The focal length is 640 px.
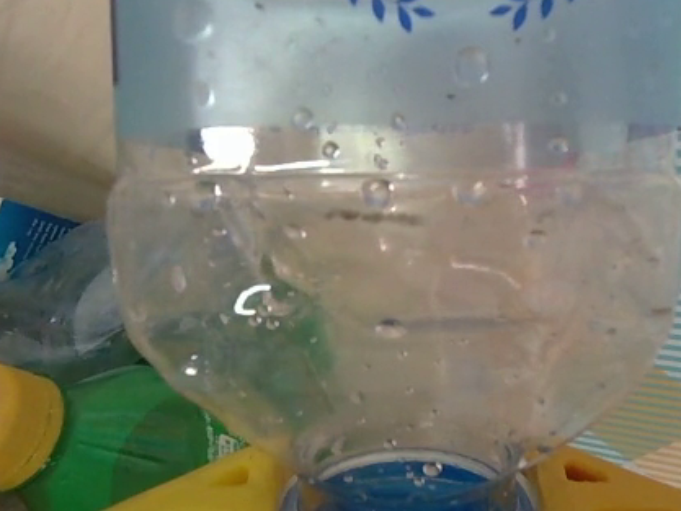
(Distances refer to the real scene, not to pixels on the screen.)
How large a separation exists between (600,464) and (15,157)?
301mm

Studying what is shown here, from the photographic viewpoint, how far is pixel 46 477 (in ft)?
0.582

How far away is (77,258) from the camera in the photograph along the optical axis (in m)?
0.262

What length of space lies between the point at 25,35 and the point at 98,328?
11.5 cm

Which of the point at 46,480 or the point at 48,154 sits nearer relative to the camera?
the point at 46,480

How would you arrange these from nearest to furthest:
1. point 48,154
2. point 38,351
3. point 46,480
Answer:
point 46,480 < point 38,351 < point 48,154

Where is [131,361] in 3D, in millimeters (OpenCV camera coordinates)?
(-83, 42, 265)

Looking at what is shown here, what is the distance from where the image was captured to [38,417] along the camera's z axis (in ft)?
0.574

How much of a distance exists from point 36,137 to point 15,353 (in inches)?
4.12

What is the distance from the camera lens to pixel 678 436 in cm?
39.5

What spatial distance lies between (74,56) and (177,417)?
0.154 m

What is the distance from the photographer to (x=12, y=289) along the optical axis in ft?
0.853

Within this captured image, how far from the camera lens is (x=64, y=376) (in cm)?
25.3

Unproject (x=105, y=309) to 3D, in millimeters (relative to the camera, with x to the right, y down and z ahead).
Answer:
(-90, 21, 257)

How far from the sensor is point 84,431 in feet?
0.599

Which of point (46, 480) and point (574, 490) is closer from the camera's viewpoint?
point (574, 490)

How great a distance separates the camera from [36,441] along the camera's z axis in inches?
6.81

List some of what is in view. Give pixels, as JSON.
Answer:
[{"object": "held bottle", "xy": [397, 257]}]
